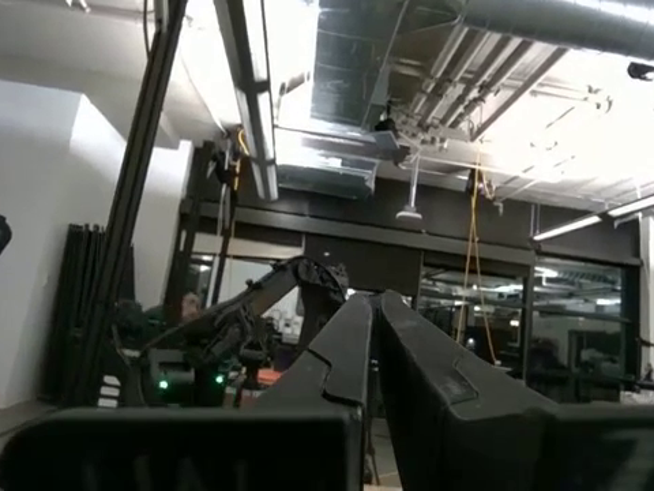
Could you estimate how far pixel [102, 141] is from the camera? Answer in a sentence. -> From the lens, pixel [102, 141] is about 4181 millimeters away.
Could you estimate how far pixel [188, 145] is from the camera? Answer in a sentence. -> From the lens, pixel [188, 145] is about 4650 millimeters away.
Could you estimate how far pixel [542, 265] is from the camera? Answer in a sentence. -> From the lens, pixel [542, 265] is about 4950 millimeters away.
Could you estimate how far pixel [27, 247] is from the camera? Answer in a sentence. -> From the lens, pixel [27, 247] is about 3561 millimeters away.
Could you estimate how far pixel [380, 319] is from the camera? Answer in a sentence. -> From the lens, pixel [380, 319] is about 92 millimeters away.
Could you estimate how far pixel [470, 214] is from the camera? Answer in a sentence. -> From the lens, pixel [470, 214] is about 5003 millimeters away.
